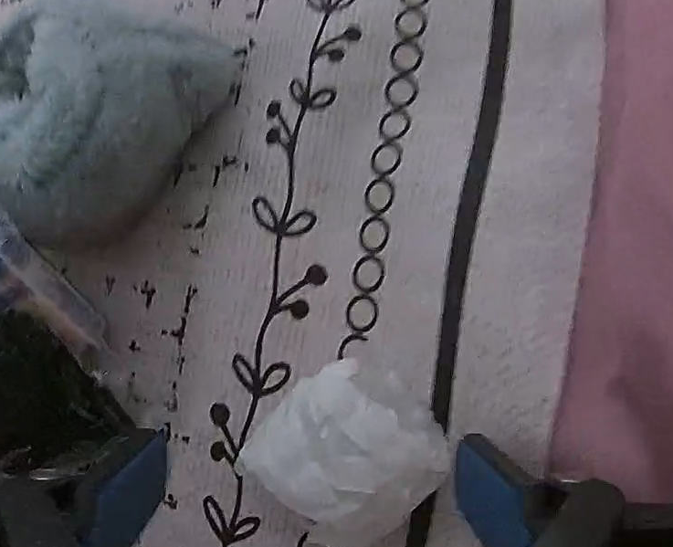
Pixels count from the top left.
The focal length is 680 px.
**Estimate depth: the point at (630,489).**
13.5 centimetres.

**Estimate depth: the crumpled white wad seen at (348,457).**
13.6 centimetres.

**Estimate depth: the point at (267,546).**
18.1 centimetres.

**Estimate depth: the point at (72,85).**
17.9 centimetres.

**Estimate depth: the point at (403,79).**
20.2 centimetres.

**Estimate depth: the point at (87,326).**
20.3 centimetres.

